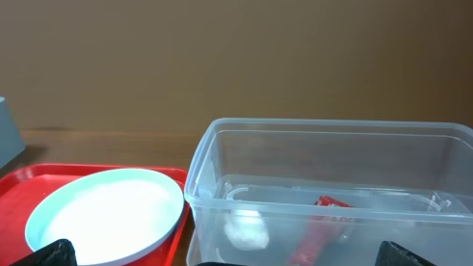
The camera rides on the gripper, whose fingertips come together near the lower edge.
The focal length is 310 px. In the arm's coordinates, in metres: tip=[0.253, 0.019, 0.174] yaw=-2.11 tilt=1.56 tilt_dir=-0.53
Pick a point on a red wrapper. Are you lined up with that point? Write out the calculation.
Red wrapper: pixel (323, 232)
Going straight down, the gripper lands: below the image
Error right in the image ≈ 0.078 m
Error up in the image ≈ 0.134 m
Image right, in the arm's axes = (cos(yaw), sin(yaw)) = (cos(-2.11), sin(-2.11)) = (-0.513, -0.858)
Image up, in the arm's axes = (-sin(yaw), cos(yaw)) = (0.858, -0.513)
Move = error right * image right + error up * image up = 0.078 * (-0.513, -0.858) + 0.134 * (0.858, -0.513) = (0.075, -0.136) m
Goal = tip + move = (0.253, 0.019) + (0.075, -0.136) = (0.328, -0.117) m
Length of the move = sqrt(0.075^2 + (-0.136)^2) = 0.155 m
Lined up (within 0.02 m)? 0.155 >= 0.02, so no
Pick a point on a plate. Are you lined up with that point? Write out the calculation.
Plate: pixel (114, 212)
Going straight down, the gripper lands: below the image
Error right in the image ≈ -0.149 m
Error up in the image ≈ 0.250 m
Image right, in the arm's axes = (cos(yaw), sin(yaw)) = (cos(-2.11), sin(-2.11)) = (-0.513, -0.858)
Image up, in the arm's axes = (-sin(yaw), cos(yaw)) = (0.858, -0.513)
Move = error right * image right + error up * image up = -0.149 * (-0.513, -0.858) + 0.250 * (0.858, -0.513) = (0.291, 0.000) m
Goal = tip + move = (0.253, 0.019) + (0.291, 0.000) = (0.544, 0.019) m
Length of the move = sqrt(0.291^2 + 0.000^2) = 0.291 m
Lined up (within 0.02 m)? 0.291 >= 0.02, so no
